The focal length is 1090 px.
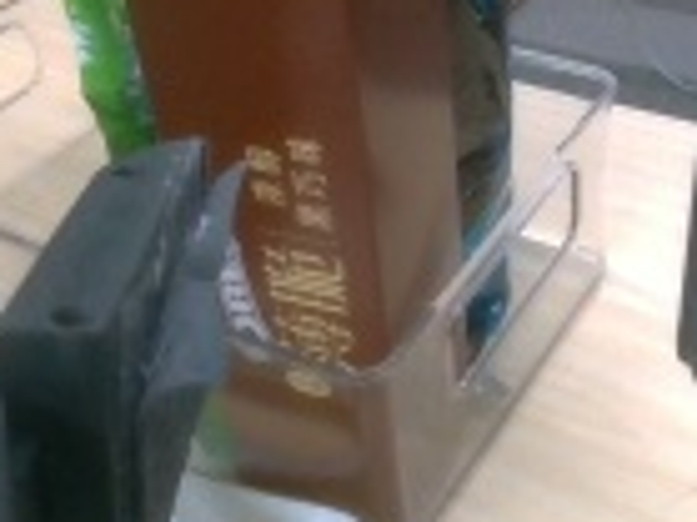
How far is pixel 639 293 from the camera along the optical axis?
38.3cm

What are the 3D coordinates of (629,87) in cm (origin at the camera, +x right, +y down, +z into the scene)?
(43.0, -26.6, 164.9)

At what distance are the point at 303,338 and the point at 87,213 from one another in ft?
0.592

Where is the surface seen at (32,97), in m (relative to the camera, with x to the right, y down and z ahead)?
(-0.156, -0.081, 0.535)

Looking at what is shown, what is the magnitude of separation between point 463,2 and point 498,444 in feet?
0.464

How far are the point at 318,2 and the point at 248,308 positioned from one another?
91 mm

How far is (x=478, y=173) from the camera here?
30.1 centimetres

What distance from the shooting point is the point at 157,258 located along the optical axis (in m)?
0.085

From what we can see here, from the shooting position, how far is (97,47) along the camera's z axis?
27.4cm

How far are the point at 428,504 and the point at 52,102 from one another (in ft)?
1.004

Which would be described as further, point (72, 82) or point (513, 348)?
point (72, 82)

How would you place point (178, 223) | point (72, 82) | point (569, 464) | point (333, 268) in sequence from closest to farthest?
point (178, 223)
point (333, 268)
point (569, 464)
point (72, 82)

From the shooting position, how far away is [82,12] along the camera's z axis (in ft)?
0.924

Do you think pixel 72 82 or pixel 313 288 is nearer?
pixel 313 288

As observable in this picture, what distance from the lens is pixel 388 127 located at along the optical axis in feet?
0.766

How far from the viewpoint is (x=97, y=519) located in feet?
0.251

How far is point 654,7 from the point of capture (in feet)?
5.986

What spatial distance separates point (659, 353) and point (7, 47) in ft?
1.267

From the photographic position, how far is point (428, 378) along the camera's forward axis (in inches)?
11.36

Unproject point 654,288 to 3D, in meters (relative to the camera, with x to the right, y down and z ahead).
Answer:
(0.107, 0.009, 0.385)

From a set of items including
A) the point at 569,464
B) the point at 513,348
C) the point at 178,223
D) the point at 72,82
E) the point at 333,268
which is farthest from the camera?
the point at 72,82

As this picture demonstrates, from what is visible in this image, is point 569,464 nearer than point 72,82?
Yes
